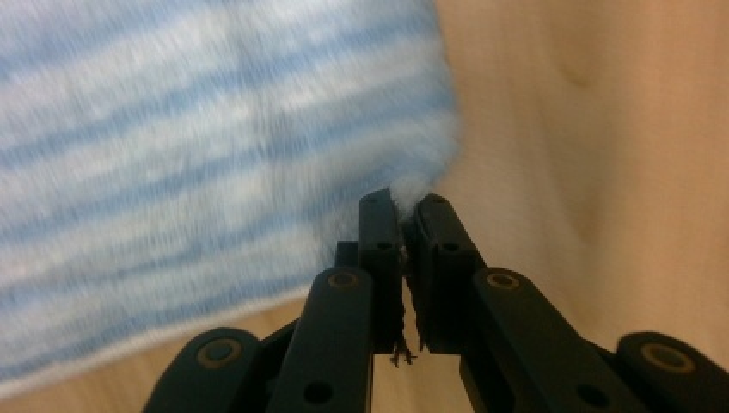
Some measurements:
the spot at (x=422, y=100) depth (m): 0.10
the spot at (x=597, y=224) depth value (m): 0.13
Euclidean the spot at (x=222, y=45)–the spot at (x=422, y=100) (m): 0.05
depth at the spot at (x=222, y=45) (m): 0.10
